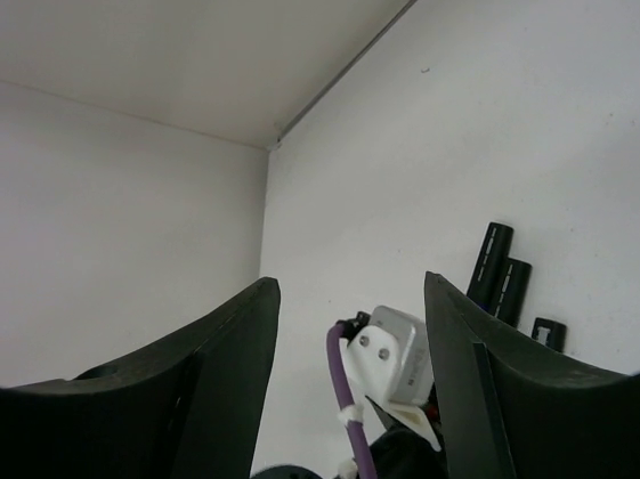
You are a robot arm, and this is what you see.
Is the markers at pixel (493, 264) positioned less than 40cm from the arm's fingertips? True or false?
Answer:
true
